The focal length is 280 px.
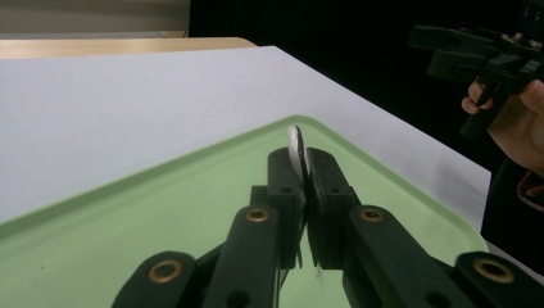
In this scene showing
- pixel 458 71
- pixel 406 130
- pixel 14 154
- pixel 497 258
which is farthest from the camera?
pixel 406 130

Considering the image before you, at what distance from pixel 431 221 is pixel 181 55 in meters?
0.427

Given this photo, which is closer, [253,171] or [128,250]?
[128,250]

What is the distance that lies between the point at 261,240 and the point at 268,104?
1.184ft

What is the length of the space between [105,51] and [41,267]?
372mm

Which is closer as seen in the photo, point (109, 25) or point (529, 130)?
point (529, 130)

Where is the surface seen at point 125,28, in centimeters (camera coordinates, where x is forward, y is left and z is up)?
(145.6, 77.6, 66.1)

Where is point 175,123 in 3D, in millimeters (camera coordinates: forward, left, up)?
(310, 108, 34)

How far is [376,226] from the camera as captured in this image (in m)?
0.067

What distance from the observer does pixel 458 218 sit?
31.7 cm

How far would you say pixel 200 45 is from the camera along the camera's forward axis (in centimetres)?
56.7

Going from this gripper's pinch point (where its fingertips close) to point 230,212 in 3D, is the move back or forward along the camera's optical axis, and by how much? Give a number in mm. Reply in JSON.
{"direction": "forward", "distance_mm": 123}

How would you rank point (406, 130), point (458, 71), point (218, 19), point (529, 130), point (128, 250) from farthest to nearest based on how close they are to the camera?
1. point (218, 19)
2. point (406, 130)
3. point (529, 130)
4. point (458, 71)
5. point (128, 250)

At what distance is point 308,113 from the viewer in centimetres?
42.9

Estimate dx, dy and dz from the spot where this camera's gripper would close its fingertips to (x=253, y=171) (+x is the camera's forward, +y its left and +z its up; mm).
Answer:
(172, 29, -10)

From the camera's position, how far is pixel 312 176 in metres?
0.092

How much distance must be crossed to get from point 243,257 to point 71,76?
1.187 feet

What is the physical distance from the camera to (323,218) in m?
0.078

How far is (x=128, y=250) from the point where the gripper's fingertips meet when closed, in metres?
0.141

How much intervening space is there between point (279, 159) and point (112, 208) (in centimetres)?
16.3

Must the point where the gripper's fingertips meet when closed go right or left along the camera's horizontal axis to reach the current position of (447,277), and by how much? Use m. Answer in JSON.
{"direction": "right", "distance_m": 0.023}

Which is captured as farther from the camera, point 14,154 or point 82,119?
point 82,119

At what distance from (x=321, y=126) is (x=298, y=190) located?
1.024 feet

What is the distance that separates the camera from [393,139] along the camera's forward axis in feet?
1.485

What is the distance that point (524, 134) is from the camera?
304 millimetres

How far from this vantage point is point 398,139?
0.458 meters

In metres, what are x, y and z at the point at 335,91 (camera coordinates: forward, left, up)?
(0.538, -0.122, 0.121)
